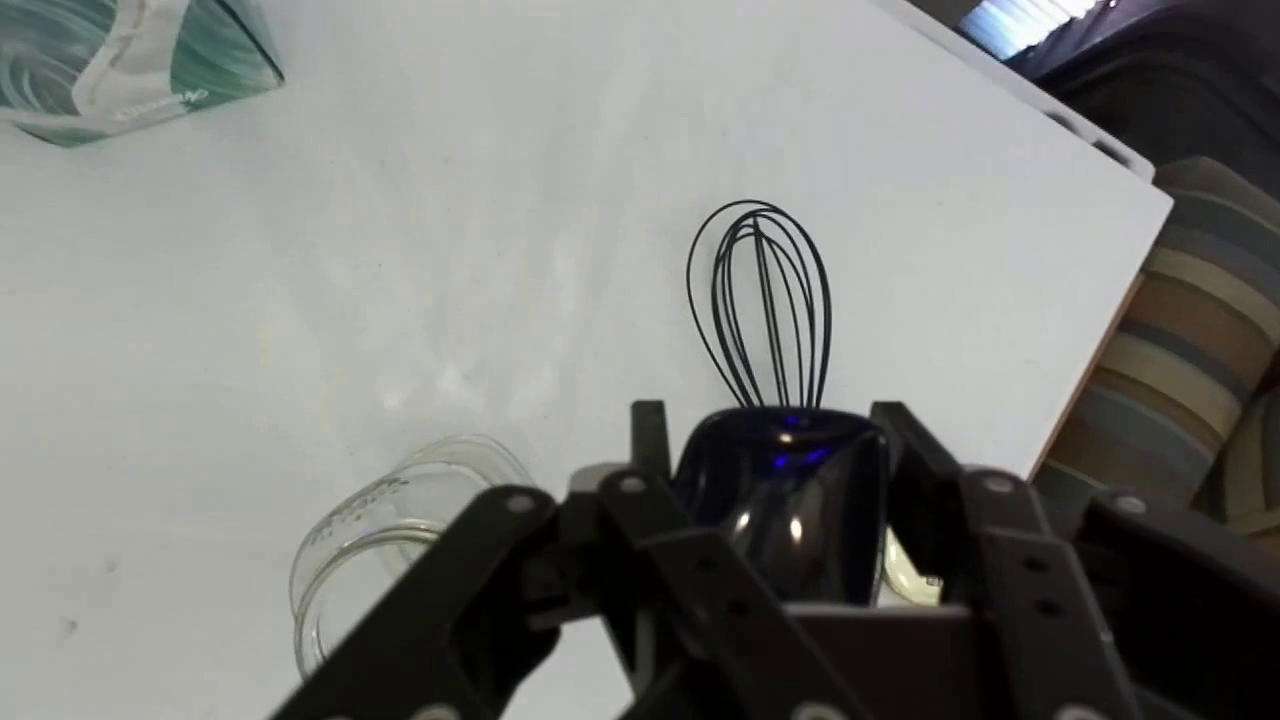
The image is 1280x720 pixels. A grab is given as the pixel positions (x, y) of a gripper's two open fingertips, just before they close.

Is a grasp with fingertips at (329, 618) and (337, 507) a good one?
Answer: No

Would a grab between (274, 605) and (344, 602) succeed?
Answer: Yes

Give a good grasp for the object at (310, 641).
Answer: [[309, 546], [355, 583]]

